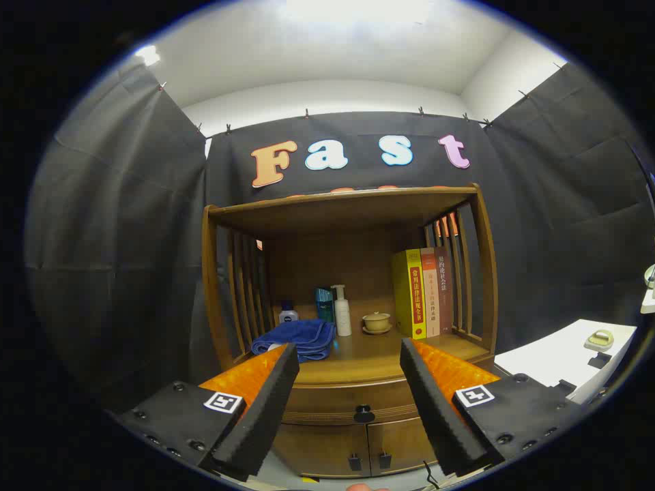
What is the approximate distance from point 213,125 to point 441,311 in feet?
6.244

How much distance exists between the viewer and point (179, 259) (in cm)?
77.9

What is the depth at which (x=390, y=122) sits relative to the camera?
4.034ft

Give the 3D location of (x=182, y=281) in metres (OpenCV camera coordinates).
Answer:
(-0.616, 0.167, 0.763)

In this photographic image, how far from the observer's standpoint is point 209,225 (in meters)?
0.402

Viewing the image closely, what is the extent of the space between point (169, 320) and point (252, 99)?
6.013 ft

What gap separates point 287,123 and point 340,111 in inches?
15.21

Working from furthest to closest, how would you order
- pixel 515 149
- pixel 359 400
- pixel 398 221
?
1. pixel 515 149
2. pixel 398 221
3. pixel 359 400

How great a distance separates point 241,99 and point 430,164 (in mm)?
1624

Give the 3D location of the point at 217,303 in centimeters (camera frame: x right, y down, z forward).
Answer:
(-22.2, 12.9, 38.3)

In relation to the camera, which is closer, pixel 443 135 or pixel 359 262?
pixel 359 262

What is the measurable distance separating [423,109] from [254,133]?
128.2 centimetres

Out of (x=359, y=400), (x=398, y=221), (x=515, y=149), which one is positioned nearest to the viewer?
(x=359, y=400)

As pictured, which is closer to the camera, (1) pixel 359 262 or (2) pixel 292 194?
(1) pixel 359 262

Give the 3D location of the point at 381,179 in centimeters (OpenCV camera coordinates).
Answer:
(29.7, -42.9, 115.2)

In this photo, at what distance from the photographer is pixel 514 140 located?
37.43 inches

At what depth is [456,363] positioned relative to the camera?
84 millimetres

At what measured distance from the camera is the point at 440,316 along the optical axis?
0.514m

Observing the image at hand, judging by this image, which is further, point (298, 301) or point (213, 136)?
point (213, 136)

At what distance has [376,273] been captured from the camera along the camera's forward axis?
737mm

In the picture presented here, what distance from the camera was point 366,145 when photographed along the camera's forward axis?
1201mm

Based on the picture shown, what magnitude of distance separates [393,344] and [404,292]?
17.7 cm

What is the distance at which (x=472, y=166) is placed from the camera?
112.8 cm
